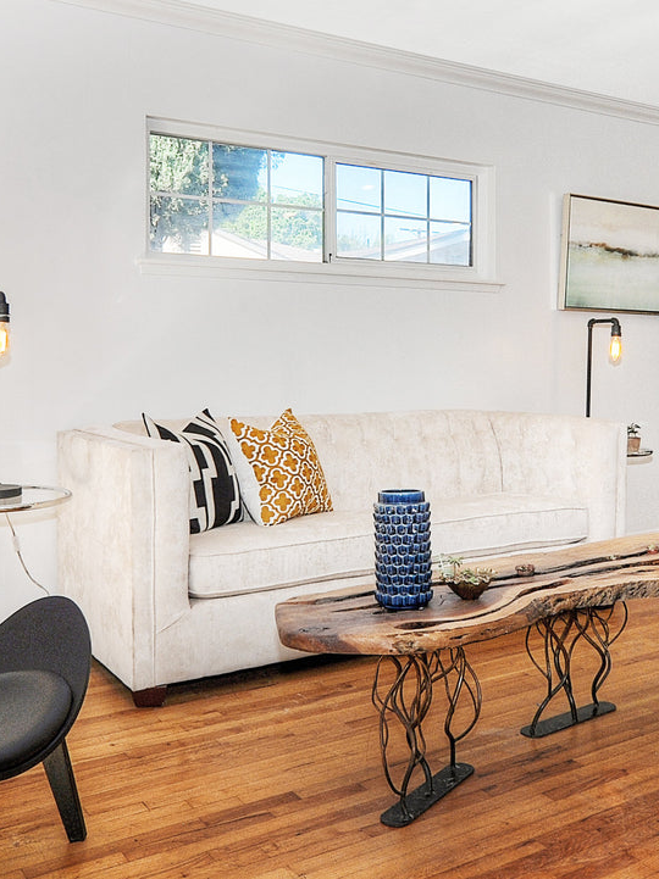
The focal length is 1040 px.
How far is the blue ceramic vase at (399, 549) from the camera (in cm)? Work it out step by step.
Edges: (401, 488), (404, 610)
Real span ≈ 29.1 cm
Span in pixels = √((404 - 401)² + (610 - 488)²) = 122 px
Depth = focal length × real span / span in pixels = 1040 × 29.1 / 122 = 248.1 cm
